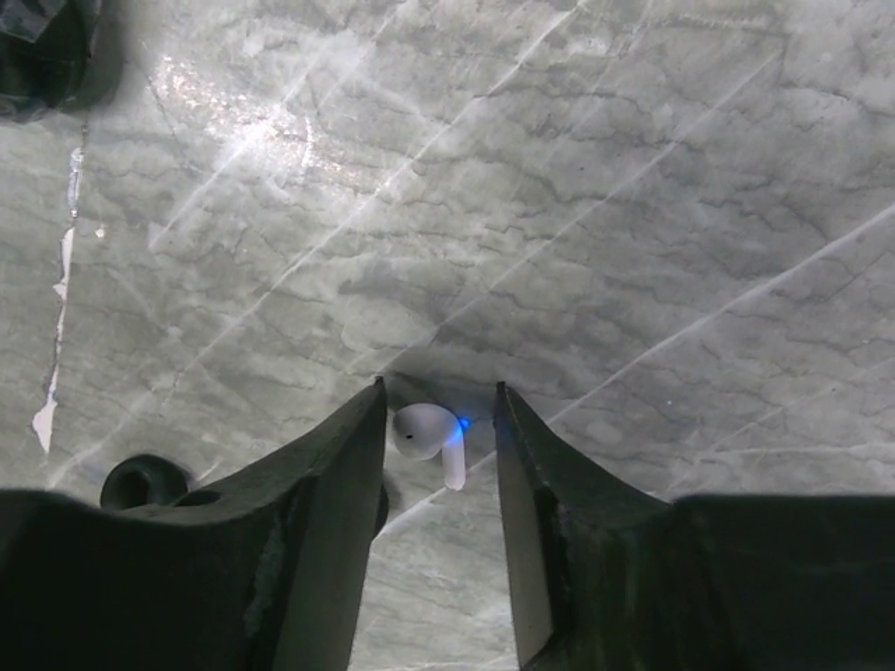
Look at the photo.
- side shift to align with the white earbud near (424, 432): Left: 0.4 centimetres.
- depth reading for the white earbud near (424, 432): 15.2 centimetres.
